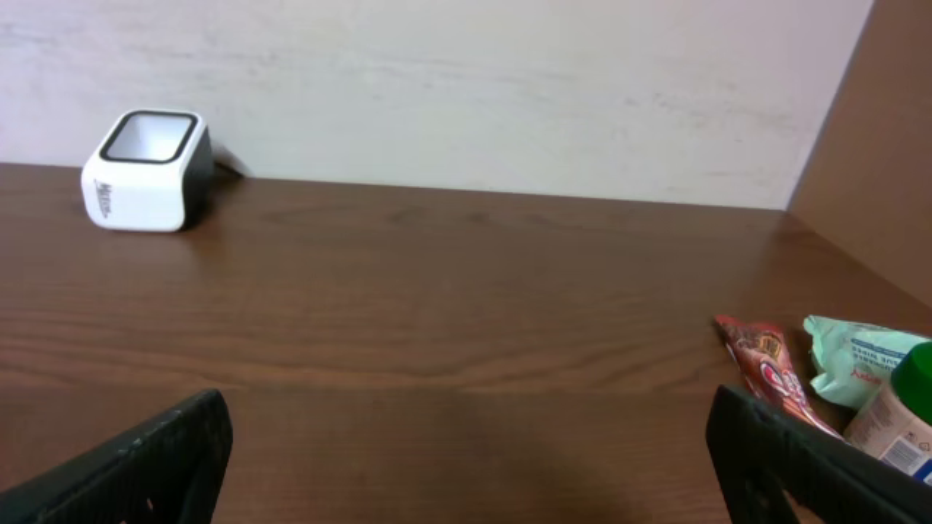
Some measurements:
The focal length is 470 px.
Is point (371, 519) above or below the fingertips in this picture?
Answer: below
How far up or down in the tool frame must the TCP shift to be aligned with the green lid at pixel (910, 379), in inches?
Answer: down: 4 in
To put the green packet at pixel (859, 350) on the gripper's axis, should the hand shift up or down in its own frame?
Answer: down
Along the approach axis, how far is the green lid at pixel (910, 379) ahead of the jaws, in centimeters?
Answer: approximately 15 cm
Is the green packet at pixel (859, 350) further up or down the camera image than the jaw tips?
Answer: up
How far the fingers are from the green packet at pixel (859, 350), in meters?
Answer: approximately 0.39 m
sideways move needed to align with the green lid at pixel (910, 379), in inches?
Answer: right: 10 in
